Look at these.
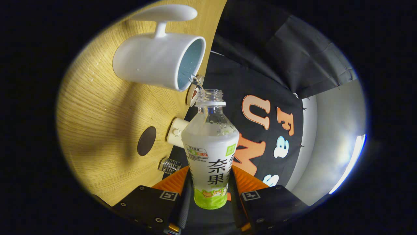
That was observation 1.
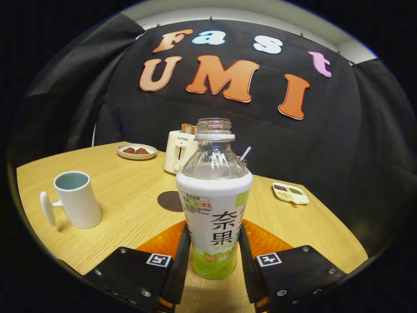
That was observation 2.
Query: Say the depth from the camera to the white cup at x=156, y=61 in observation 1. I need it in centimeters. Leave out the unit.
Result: 4.5
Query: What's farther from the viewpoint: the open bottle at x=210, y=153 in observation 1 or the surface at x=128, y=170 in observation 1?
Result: surface at x=128, y=170 in observation 1
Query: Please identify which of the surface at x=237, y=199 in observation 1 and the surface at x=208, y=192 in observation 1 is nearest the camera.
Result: surface at x=237, y=199 in observation 1
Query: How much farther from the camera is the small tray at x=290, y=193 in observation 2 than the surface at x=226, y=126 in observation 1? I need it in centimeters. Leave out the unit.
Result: 32.8
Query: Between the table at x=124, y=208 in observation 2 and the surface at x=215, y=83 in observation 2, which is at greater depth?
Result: surface at x=215, y=83 in observation 2
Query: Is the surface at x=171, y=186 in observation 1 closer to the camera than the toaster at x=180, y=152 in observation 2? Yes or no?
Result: Yes
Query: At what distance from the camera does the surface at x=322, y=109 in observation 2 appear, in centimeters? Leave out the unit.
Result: 51.7
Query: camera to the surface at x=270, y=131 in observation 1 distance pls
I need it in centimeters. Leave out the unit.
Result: 77.1
